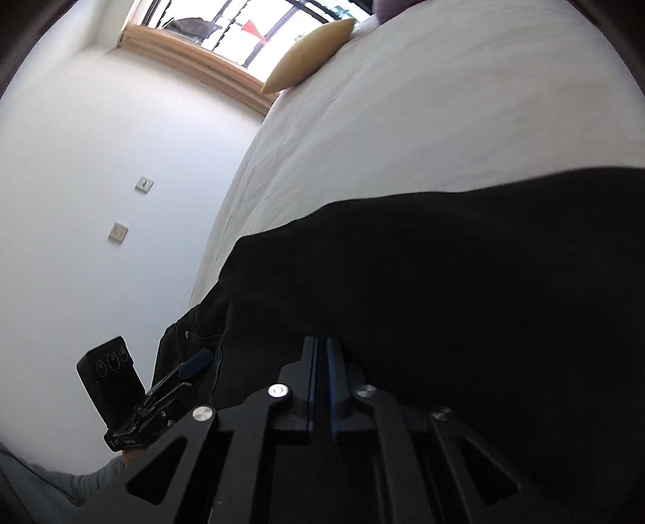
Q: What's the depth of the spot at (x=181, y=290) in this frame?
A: About 1110 mm.
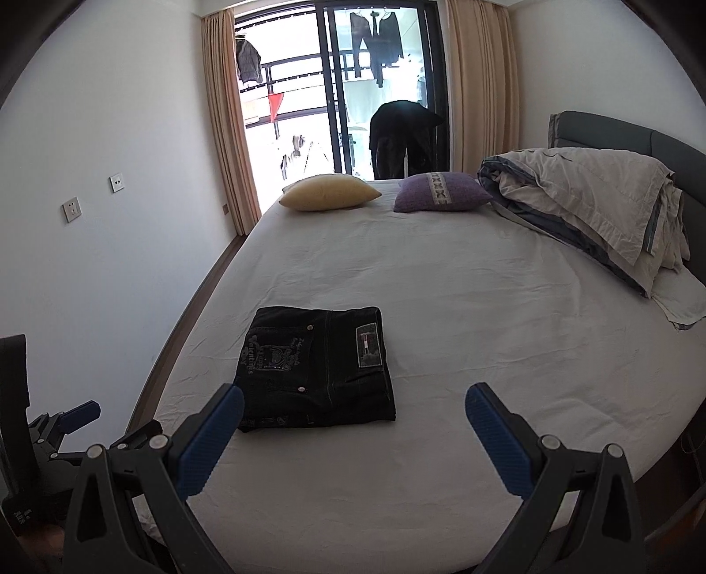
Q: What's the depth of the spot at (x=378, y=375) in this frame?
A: About 417 mm.
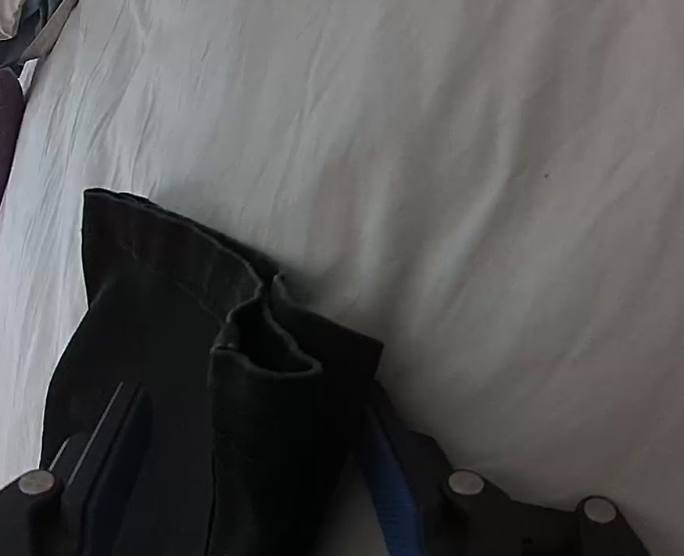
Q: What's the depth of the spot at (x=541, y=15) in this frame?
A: About 106 mm.
